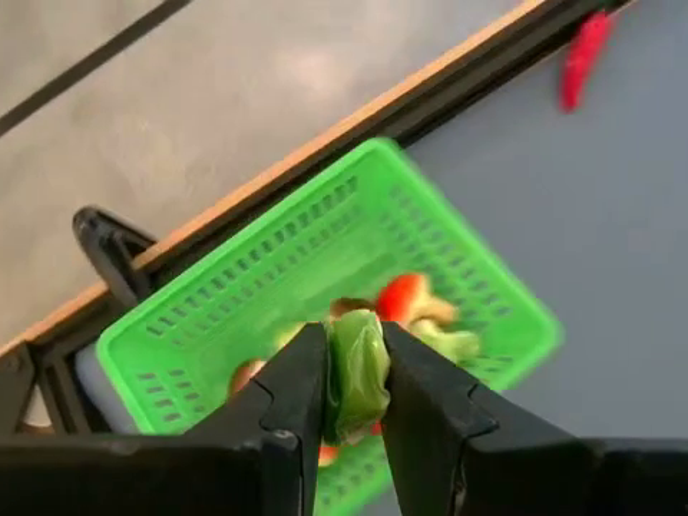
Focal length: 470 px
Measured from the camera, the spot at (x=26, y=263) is 120.8 cm away.
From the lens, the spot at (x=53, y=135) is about 131.7 cm away.
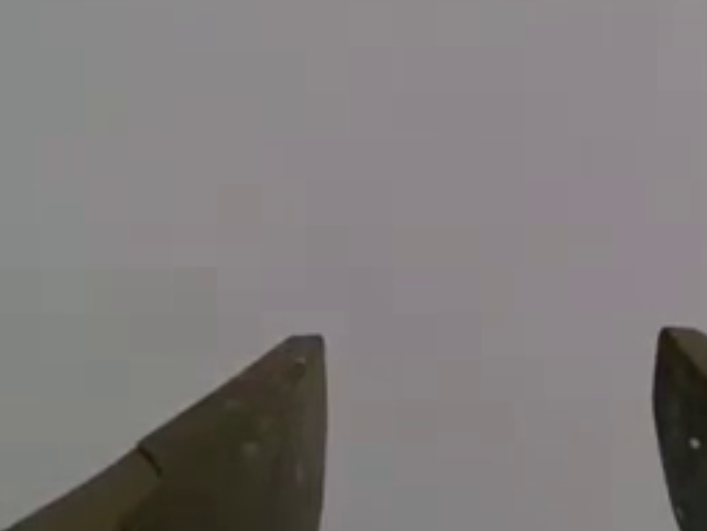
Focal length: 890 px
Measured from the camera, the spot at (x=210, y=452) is 7.5 cm away.
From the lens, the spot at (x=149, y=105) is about 19.1 cm away.
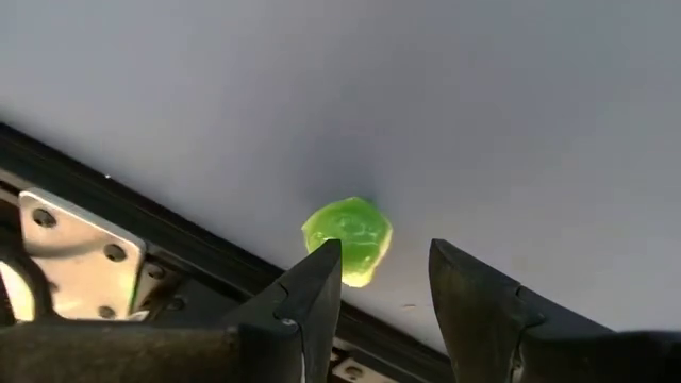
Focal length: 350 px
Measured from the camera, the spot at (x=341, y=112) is 11.8 cm away.
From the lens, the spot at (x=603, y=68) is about 9.7 cm away.
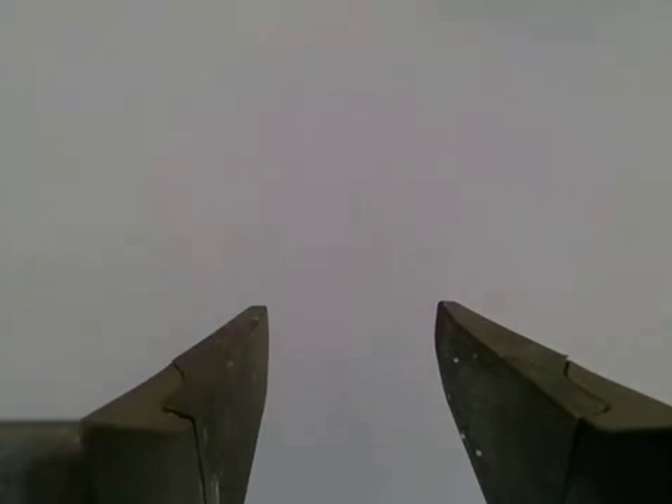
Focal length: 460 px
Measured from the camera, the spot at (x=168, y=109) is 17.9 cm away.
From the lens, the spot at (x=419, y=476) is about 15.2 cm away.
